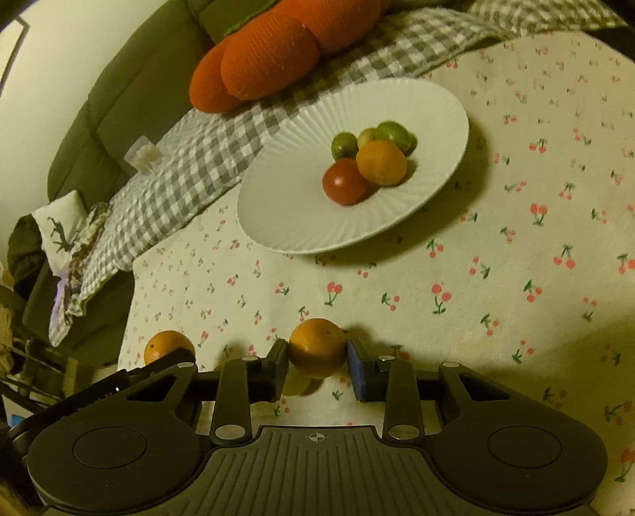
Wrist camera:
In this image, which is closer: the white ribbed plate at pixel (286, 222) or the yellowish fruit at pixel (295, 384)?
the yellowish fruit
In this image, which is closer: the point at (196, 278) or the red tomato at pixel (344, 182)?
the red tomato at pixel (344, 182)
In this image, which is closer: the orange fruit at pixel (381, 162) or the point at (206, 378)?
the point at (206, 378)
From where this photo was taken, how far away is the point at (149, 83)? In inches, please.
26.4 in
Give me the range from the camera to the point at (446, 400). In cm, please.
7.5 cm
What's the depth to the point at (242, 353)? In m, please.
0.231 m
